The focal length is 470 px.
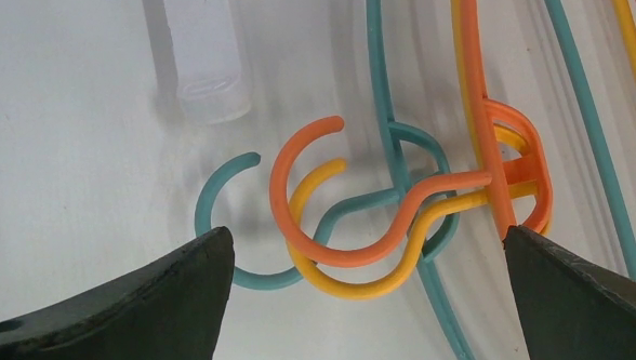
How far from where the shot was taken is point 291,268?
0.725ft

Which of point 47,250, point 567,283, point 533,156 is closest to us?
point 567,283

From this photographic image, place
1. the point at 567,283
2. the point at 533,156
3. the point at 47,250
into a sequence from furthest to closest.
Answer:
the point at 47,250 > the point at 533,156 > the point at 567,283

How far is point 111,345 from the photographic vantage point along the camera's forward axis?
0.085 m

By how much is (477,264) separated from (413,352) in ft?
0.170

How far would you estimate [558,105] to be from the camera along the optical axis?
215 millimetres

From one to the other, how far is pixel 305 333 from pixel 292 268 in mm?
32

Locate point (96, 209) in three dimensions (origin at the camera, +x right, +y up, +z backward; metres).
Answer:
(-0.106, -0.014, -0.239)

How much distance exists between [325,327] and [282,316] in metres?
0.021

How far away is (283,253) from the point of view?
22.6cm

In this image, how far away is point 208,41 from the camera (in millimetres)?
223

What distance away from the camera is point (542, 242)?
0.117 metres

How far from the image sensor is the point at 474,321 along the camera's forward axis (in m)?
0.212

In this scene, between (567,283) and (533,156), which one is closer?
(567,283)

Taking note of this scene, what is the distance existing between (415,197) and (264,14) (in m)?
0.122

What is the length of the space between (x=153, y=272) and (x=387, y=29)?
0.556 feet

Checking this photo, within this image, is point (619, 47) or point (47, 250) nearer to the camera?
point (619, 47)

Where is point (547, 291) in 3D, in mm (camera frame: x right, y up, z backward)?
(56, -27, -108)

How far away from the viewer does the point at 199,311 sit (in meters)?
0.124

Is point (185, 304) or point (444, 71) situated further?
point (444, 71)

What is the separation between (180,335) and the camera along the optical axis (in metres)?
0.113

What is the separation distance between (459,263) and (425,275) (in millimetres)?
21

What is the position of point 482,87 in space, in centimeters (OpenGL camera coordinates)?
(7.1, 4.0, -19.3)
